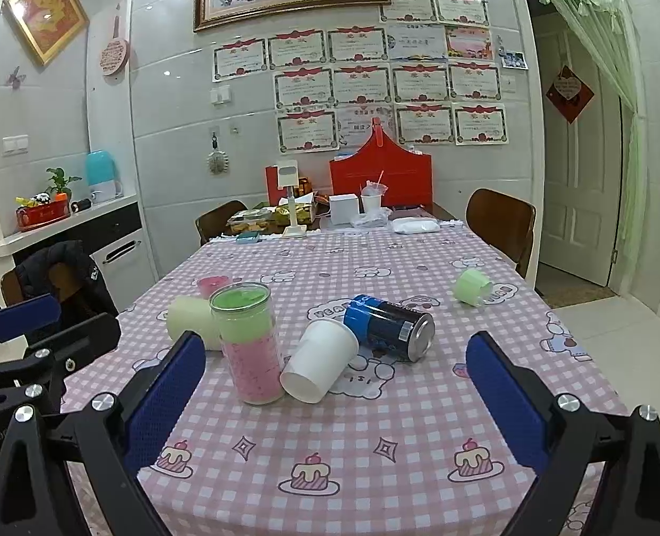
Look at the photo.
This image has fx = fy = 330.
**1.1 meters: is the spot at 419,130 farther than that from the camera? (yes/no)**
yes

